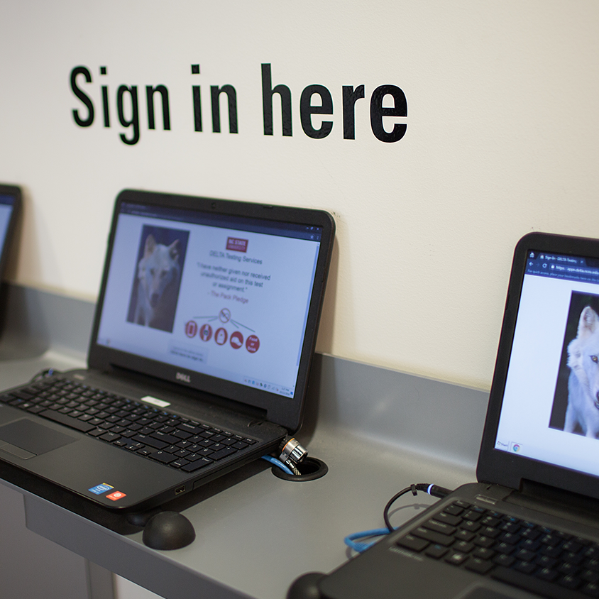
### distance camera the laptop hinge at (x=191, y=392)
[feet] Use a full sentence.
From the lens, the laptop hinge at (x=191, y=392) is about 4.1 ft away.

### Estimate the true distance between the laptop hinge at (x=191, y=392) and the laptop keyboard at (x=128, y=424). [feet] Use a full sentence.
The straight-line distance between the laptop hinge at (x=191, y=392) and the laptop keyboard at (x=128, y=424) is 0.4 ft.

